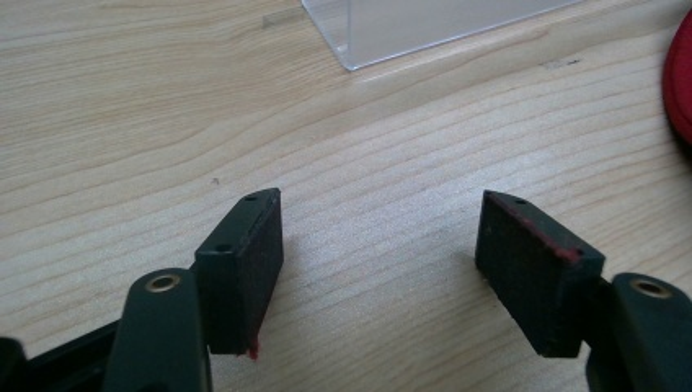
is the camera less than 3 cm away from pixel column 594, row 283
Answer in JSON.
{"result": false}
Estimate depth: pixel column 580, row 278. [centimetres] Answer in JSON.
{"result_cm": 7}
